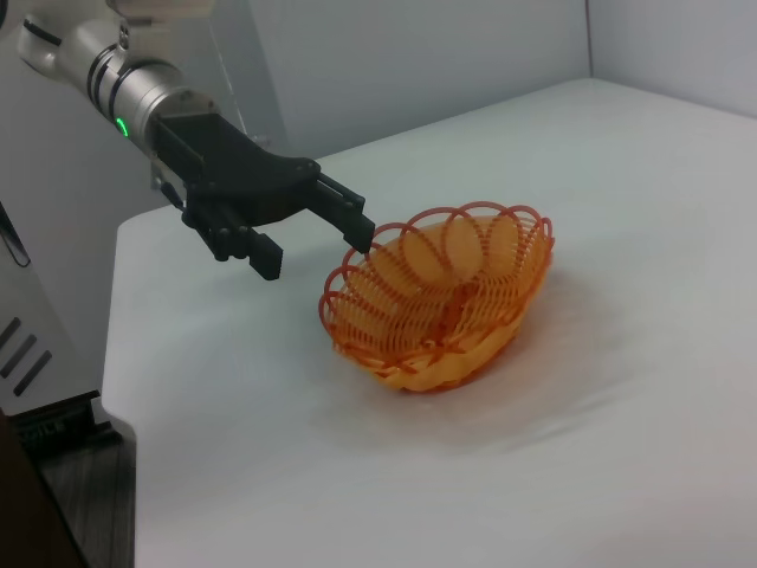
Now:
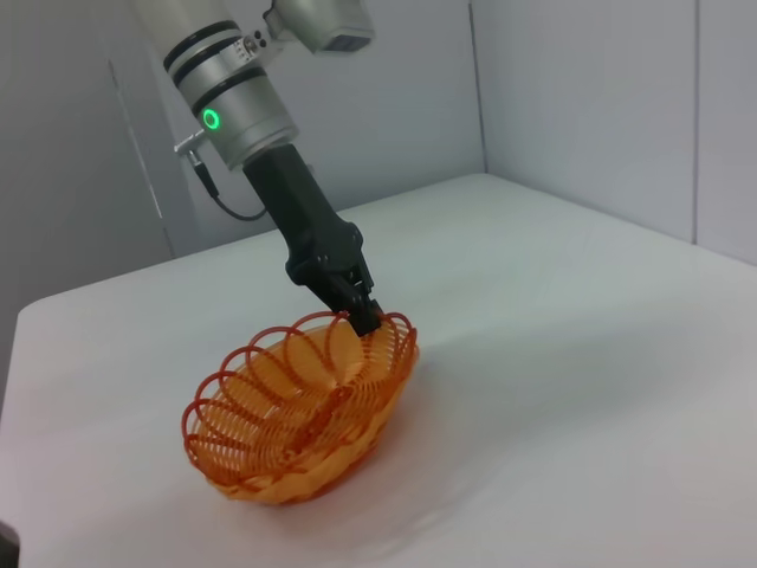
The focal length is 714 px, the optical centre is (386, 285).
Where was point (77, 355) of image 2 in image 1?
[182, 265]
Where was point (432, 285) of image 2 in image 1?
[542, 191]
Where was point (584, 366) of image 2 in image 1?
[726, 265]
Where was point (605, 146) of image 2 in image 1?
[735, 36]
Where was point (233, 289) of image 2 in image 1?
hidden
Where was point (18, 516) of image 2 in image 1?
[140, 411]
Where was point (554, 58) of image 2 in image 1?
out of view
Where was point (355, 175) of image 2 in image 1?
[450, 85]
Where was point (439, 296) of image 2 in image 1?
[551, 201]
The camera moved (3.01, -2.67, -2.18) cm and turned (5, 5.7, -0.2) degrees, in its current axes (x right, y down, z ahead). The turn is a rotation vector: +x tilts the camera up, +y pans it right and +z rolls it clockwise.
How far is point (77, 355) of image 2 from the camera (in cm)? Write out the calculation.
Same point in image 1: (182, 265)
Lens distortion: small
Without the rotation = (182, 265) rotated by (-5, -5.7, 0.2) degrees = (102, 327)
Disparity in y = 327 - 355 = -28 px
Pixels from centre = 327 - 285 = 42 px
Depth = (focal length * move down - pixels from centre * move ahead) / disparity = (714 * (-2.67) - 42 * (-2.18)) / (-28) = (-1906.38 - (-91.56)) / (-28) = -1814.82 / (-28) = 64.8 cm
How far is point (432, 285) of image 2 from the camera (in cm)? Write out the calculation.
Same point in image 1: (542, 191)
Lens distortion: small
Without the rotation = (542, 191) rotated by (-5, -5.7, 0.2) degrees = (468, 255)
Disparity in x = 468 - 432 = 36 px
Pixels from centre = 468 - 386 = 82 px
Depth = (focal length * move right - pixels from centre * move ahead) / disparity = (714 * 3.01 - 82 * (-2.18)) / 36 = (2149.14 - (-178.76)) / 36 = 2327.9 / 36 = 64.7 cm
